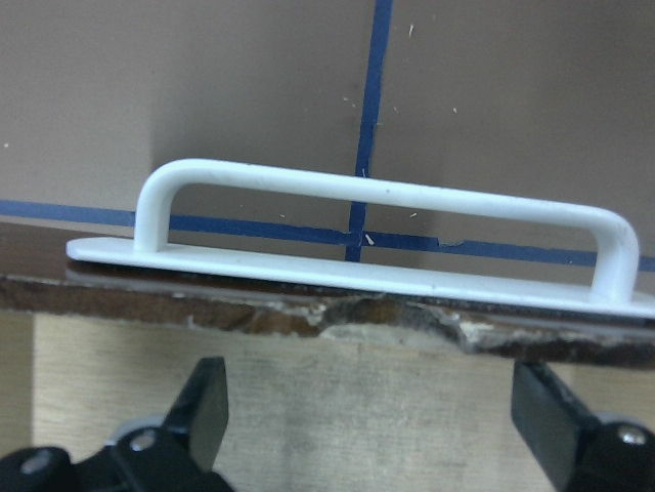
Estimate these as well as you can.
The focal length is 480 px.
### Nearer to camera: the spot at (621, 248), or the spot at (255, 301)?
spot at (255, 301)

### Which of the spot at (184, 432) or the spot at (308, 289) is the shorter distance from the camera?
spot at (184, 432)

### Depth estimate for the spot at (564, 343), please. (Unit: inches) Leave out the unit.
5.1

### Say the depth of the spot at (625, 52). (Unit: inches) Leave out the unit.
11.1

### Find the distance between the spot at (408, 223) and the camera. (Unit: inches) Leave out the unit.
12.0

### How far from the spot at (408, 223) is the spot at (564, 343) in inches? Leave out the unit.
7.1

